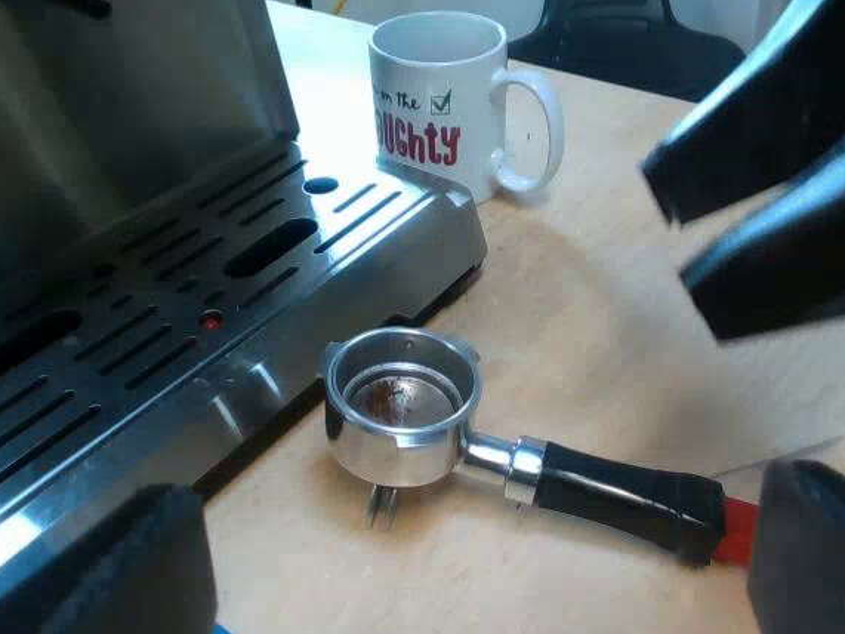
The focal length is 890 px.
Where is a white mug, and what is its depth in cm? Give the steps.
Position in the image: (441, 98)
Edges: (373, 110), (558, 101)
Size in the image = sqrt((558 - 373)**2 + (110 - 101)**2) = 185 px
Physical size ~ 11.0 cm
Depth = focal length * physical size / size in the image = 890 * 11.0 / 185 = 52.9 cm
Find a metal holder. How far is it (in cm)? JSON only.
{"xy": [400, 405], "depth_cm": 35.6}
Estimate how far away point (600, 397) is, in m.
0.423
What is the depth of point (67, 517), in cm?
30.9
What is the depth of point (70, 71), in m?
0.394
